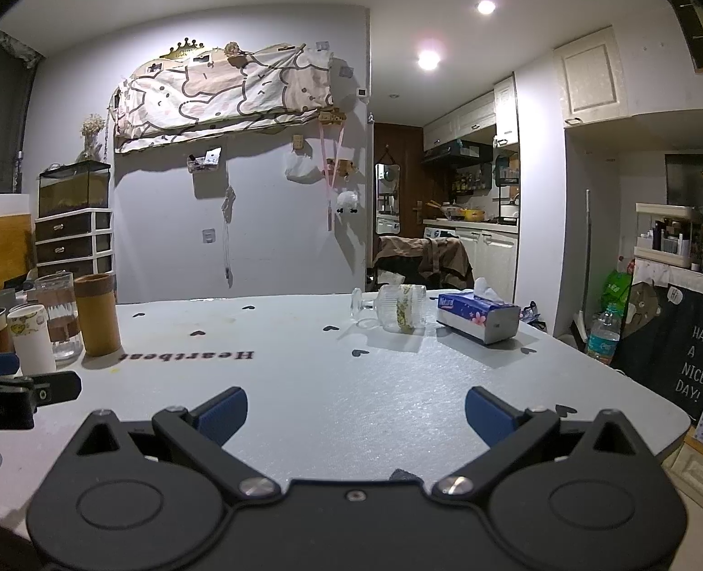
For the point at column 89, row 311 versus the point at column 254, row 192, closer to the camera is the point at column 89, row 311.
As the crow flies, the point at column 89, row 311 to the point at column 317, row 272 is 3.5 feet.
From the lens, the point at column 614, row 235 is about 5.2 feet away.
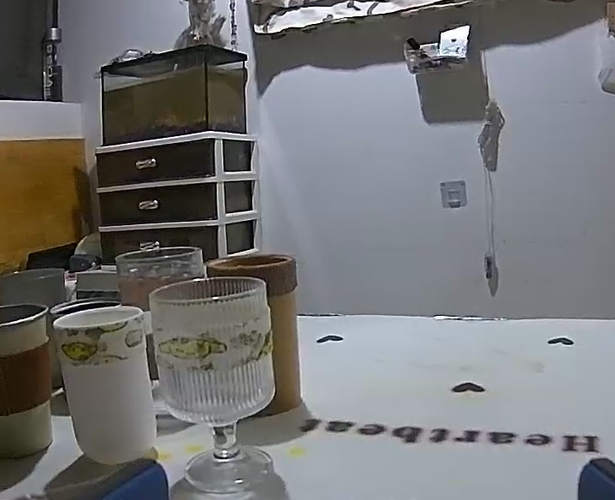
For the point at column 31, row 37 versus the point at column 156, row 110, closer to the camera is the point at column 156, row 110.
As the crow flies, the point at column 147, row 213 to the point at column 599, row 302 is 3.3 feet.
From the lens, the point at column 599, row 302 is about 4.1 feet away.
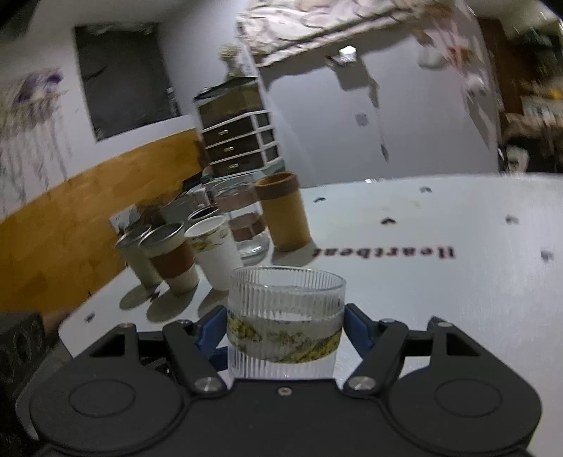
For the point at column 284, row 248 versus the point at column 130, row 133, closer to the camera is the point at column 284, row 248.
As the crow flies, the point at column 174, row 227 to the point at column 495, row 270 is 1.6 feet.
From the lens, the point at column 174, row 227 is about 1.4 feet away.
